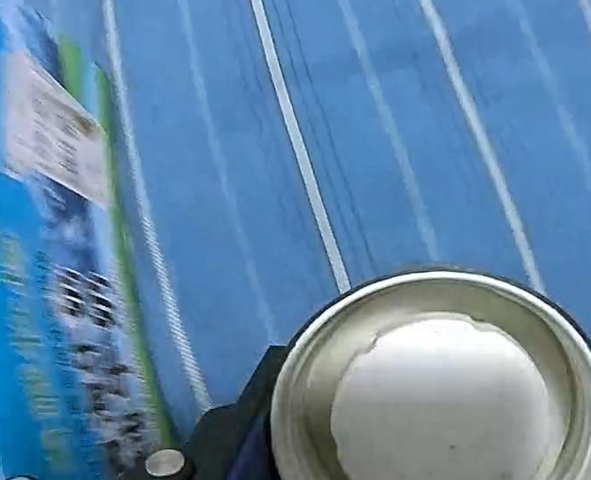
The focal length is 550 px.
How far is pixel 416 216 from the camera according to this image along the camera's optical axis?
198 mm

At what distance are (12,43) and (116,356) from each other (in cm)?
10.6

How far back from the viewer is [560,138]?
7.47 inches

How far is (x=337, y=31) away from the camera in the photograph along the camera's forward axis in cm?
21.0

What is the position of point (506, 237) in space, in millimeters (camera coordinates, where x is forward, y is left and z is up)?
(191, -78, 0)

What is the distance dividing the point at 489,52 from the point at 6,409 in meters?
0.205

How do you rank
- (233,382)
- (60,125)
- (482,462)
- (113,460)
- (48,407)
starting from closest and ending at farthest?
(482,462)
(48,407)
(113,460)
(60,125)
(233,382)

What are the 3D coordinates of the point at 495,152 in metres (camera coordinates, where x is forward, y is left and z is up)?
(0.194, -0.076, 0.033)

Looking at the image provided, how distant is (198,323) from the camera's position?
0.209 m

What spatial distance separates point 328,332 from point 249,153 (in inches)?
4.99

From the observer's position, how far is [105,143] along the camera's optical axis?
0.700 ft

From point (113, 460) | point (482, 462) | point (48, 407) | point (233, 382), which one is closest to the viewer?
point (482, 462)

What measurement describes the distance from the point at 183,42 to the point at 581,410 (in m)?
0.207

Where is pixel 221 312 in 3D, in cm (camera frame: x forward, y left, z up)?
(20.8, 2.9, -2.8)

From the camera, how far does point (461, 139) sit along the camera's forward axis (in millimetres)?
197

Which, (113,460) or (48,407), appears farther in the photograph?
(113,460)

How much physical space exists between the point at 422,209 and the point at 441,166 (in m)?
0.018

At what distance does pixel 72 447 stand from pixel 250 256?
10.1 centimetres

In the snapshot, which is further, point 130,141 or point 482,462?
point 130,141

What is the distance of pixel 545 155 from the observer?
0.624 ft

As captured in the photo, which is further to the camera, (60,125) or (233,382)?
(233,382)

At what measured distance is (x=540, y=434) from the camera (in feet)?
0.285

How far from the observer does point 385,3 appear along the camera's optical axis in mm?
208
